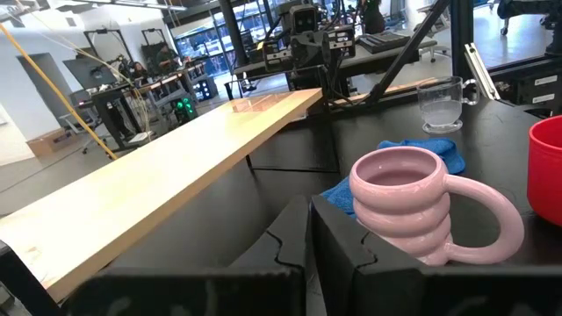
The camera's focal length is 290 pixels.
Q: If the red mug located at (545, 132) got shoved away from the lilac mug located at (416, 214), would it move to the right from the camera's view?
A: yes
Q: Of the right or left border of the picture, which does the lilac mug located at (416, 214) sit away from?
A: left
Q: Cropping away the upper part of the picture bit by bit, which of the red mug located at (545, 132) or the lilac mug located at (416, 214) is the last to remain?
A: the lilac mug
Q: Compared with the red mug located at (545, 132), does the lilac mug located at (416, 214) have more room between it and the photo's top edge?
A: yes
